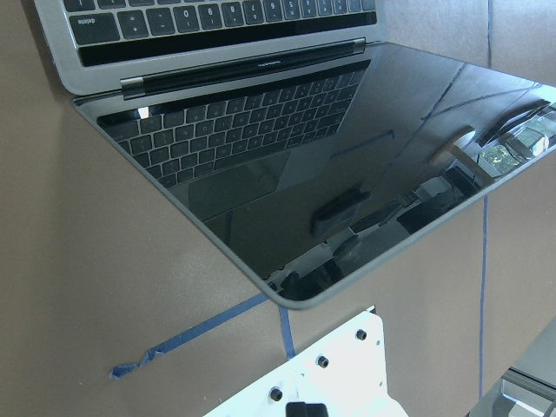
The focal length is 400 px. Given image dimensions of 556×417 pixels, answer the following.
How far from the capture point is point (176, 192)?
0.167 metres

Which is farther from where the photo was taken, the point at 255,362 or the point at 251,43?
the point at 255,362

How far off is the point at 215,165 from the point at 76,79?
0.122 m

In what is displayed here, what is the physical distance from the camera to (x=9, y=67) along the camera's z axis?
0.753 ft

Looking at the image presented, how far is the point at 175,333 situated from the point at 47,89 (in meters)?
0.198

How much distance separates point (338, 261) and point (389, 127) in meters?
0.123

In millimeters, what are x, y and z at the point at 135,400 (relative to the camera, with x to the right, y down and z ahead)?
(-111, 147, 313)

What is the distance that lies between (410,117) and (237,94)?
115 mm

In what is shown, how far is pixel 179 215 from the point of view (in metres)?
0.310

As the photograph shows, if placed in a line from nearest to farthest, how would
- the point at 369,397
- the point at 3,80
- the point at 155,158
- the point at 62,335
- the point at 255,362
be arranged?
the point at 155,158 → the point at 3,80 → the point at 62,335 → the point at 255,362 → the point at 369,397

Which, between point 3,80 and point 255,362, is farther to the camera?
point 255,362

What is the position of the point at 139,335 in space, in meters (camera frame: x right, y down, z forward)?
(-0.105, 0.095, 0.306)

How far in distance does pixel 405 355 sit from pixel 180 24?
19.06 inches

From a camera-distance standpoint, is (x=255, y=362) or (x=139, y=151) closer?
(x=139, y=151)

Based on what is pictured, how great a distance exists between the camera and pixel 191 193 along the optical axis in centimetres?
16.7

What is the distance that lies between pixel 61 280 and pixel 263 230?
0.185 metres

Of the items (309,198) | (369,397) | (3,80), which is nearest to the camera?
(309,198)

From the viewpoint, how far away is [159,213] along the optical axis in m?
0.300

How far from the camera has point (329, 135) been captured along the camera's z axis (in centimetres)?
22.0

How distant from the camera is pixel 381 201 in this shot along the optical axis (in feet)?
0.545

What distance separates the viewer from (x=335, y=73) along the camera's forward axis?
0.319 m

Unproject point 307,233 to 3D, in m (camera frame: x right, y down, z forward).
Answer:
(0.011, 0.008, 0.147)

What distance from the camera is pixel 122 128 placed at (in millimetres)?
223
